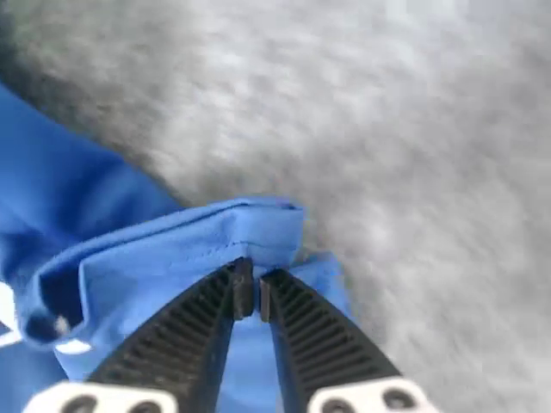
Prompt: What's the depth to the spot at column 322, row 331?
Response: Approximately 98 mm.

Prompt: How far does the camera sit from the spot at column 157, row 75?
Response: Approximately 136 mm.

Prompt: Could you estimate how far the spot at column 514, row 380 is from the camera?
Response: 207 mm, roughly.

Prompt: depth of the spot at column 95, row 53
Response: The camera is 132 mm from the spot at column 95, row 53.

